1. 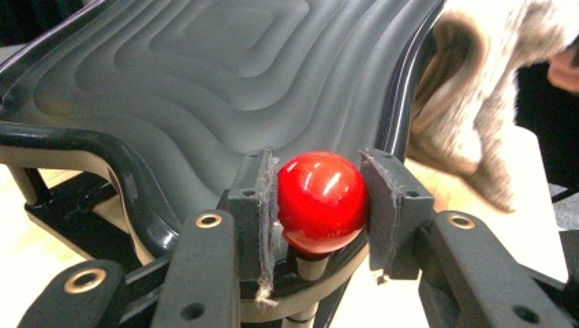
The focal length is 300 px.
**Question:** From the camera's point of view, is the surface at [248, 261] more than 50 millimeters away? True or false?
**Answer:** true

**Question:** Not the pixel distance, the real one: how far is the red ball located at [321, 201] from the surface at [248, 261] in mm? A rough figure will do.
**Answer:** 28 millimeters

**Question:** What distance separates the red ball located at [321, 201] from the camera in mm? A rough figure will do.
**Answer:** 89 millimeters

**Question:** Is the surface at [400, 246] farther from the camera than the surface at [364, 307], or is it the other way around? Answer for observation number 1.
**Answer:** the surface at [364, 307]

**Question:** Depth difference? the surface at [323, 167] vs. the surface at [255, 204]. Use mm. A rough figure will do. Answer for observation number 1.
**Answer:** 22 millimeters

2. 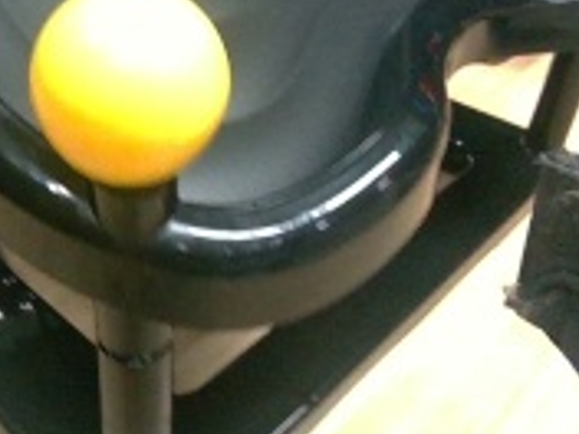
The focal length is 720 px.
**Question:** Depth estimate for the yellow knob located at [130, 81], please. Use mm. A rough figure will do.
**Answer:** 98 millimeters

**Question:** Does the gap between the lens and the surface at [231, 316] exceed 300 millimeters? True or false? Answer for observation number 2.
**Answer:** false

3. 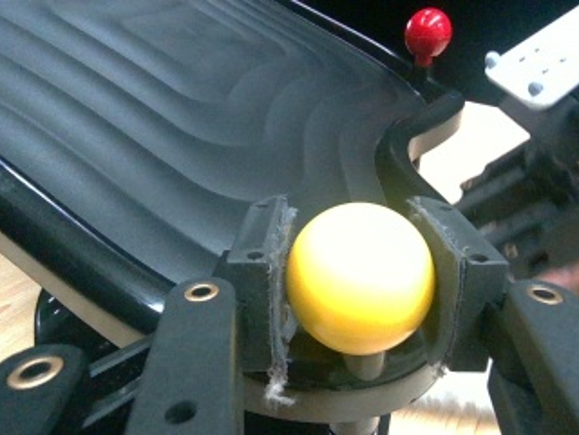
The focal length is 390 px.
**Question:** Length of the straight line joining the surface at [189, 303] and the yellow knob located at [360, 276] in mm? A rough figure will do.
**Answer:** 34 millimeters

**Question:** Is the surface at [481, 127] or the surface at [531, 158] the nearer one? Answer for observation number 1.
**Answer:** the surface at [481, 127]

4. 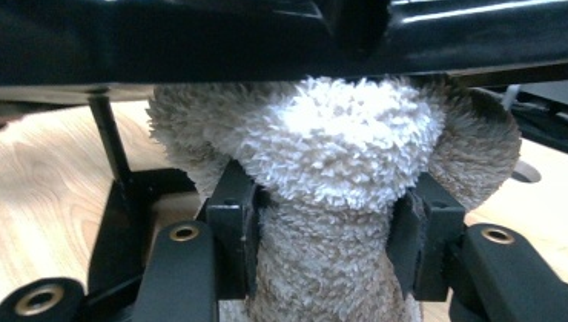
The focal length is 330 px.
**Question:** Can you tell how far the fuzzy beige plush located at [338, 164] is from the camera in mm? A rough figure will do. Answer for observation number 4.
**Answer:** 78 millimeters

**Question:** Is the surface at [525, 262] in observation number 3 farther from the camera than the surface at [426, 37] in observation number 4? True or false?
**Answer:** true

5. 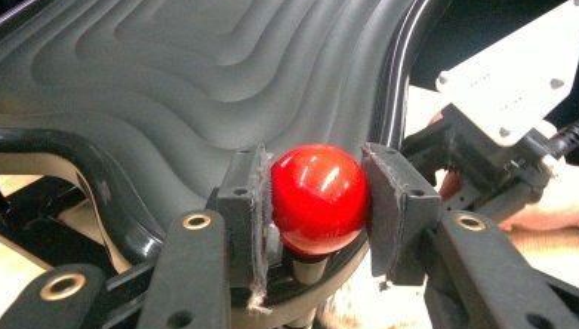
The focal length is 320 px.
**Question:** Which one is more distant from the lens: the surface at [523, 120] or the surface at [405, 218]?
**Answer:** the surface at [523, 120]

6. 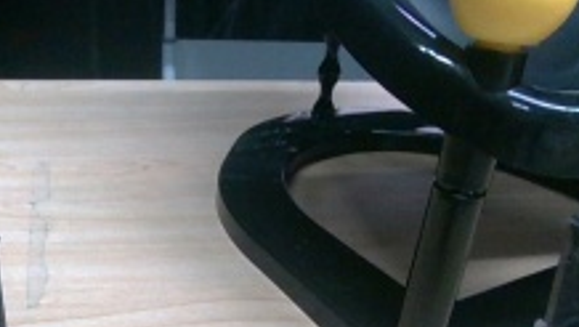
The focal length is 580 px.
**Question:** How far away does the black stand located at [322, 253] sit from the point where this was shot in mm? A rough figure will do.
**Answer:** 265 millimeters

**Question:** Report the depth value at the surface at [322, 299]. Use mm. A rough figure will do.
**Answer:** 233 millimeters

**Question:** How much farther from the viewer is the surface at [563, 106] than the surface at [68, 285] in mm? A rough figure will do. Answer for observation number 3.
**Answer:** 26 millimeters

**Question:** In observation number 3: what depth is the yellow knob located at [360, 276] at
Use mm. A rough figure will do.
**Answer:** 79 millimeters

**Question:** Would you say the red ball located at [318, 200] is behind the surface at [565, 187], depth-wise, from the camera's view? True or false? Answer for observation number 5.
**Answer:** false

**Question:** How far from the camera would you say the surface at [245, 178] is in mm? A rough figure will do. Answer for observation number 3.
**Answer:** 181 millimeters

